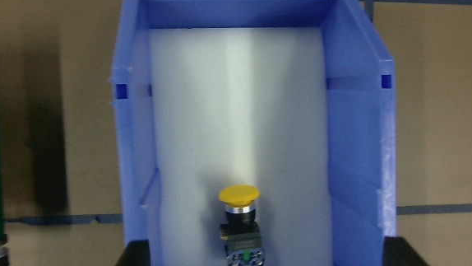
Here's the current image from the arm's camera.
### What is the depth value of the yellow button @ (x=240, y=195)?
about 35.8 cm

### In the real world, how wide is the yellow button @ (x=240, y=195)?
about 3.7 cm

